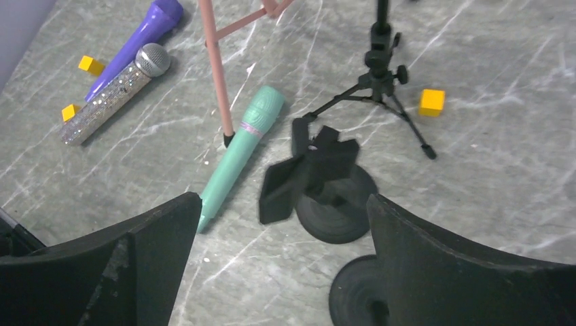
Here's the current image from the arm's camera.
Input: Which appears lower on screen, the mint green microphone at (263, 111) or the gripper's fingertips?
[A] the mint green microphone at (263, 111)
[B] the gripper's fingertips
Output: [B] the gripper's fingertips
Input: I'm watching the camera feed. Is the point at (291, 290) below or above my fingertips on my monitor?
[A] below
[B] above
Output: [A] below
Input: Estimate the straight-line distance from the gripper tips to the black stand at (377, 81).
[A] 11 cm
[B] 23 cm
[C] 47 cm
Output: [B] 23 cm
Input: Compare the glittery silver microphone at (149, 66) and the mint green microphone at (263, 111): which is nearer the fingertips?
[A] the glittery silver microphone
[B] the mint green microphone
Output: [B] the mint green microphone
